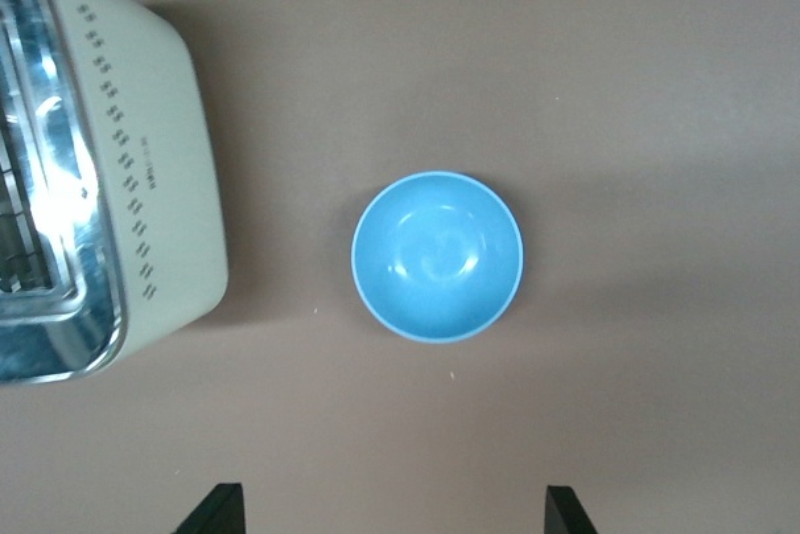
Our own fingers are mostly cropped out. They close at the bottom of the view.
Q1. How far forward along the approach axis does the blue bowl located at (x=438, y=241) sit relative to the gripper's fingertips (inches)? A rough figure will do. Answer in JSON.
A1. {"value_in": 11}

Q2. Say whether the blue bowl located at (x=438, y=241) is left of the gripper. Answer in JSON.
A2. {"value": false}

